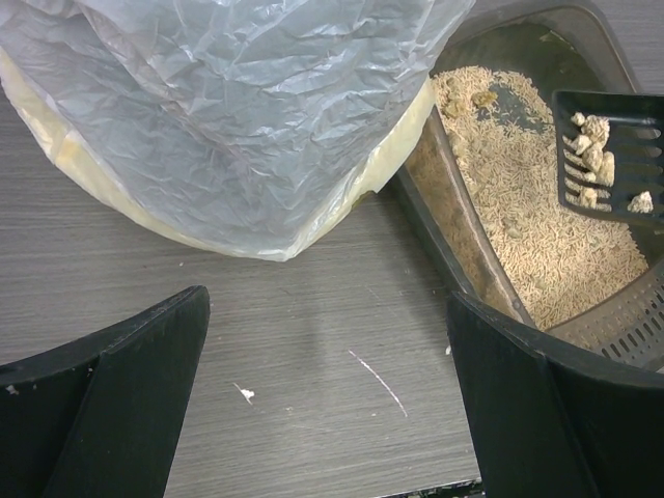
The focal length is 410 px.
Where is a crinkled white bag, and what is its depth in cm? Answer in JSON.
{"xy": [233, 123], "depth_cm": 14.6}
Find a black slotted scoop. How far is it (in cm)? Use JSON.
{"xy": [635, 116], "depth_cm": 30.6}
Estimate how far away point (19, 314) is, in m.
0.324
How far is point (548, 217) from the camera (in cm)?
42.0
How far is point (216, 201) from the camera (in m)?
0.218
